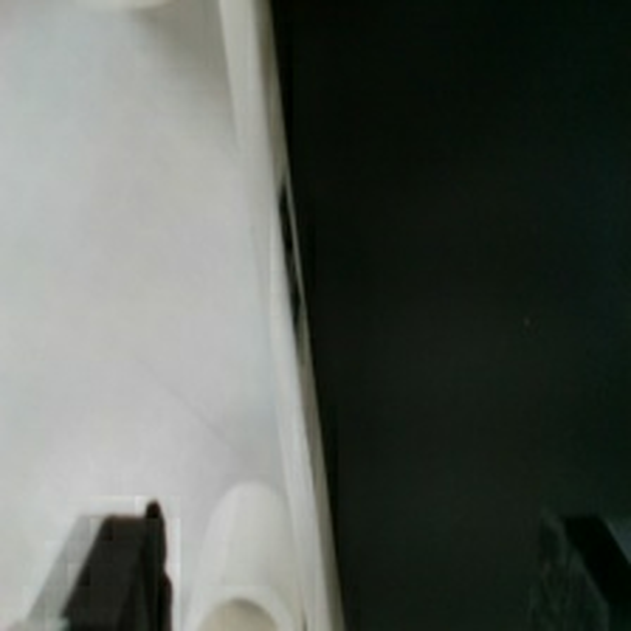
Question: Could you work out the distance between the spot at pixel x=592, y=497 and the spot at pixel x=209, y=347 (cm)? Tell me briefly.
Answer: I get 12.5 cm.

Question: How far is the spot at pixel x=125, y=325 from where the picture was taken (cm)? Tell me briefly.
Answer: That's 13.1 cm.

Question: Let me know the depth of the spot at pixel x=573, y=176. In cm, please. Tell me briefly.
Answer: I'd estimate 12.2 cm.

Question: I want the depth gap: how far behind the spot at pixel x=119, y=60 is the spot at pixel x=592, y=497 (cm)? Tell me briefly.
Answer: About 3.0 cm.

